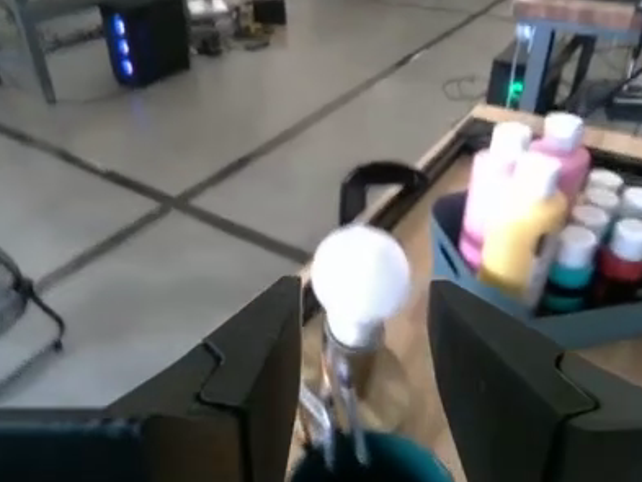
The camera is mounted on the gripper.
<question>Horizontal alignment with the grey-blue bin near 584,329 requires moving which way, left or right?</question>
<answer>Right, no doubt.</answer>
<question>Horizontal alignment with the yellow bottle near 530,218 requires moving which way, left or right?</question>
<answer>Right, no doubt.</answer>
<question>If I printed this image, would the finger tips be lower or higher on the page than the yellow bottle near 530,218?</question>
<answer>The finger tips are lower in the image.</answer>
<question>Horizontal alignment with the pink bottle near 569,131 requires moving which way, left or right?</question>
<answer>Right, no doubt.</answer>
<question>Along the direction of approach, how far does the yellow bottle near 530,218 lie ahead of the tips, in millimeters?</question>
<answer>Roughly 248mm ahead of the tips.</answer>
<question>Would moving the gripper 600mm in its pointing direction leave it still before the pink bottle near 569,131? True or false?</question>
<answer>false</answer>
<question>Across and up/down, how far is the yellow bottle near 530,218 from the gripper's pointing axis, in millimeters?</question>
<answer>Move 134mm to the right and 68mm down.</answer>
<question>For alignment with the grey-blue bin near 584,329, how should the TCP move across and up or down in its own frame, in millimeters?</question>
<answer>Go 197mm to the right and 167mm down.</answer>
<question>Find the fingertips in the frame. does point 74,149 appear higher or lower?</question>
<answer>In the frame, point 74,149 appears higher than the fingertips.</answer>
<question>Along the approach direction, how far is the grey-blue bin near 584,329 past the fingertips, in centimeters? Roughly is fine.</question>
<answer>Close to 27cm.</answer>
